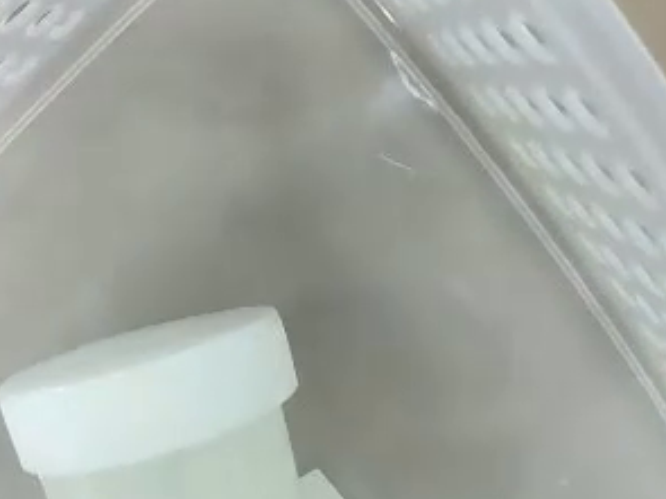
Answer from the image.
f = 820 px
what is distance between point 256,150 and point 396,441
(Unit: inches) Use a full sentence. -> The straight-line distance between point 256,150 and point 396,441 is 2.8 inches.
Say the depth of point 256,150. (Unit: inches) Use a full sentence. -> Point 256,150 sits 6.3 inches from the camera.
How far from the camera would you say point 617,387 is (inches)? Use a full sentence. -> Point 617,387 sits 7.0 inches from the camera.
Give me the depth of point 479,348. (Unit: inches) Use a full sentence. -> The distance from the camera to point 479,348 comes out to 6.8 inches.
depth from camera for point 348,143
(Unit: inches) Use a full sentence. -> The image puts point 348,143 at a depth of 6.3 inches.
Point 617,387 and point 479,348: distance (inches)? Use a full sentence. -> The straight-line distance between point 617,387 and point 479,348 is 1.4 inches.
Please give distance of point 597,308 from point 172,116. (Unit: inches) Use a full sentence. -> Measured in 3D, the distance from point 597,308 to point 172,116 is 3.8 inches.
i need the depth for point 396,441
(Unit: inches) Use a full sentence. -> The range from the camera to point 396,441 is 7.0 inches.
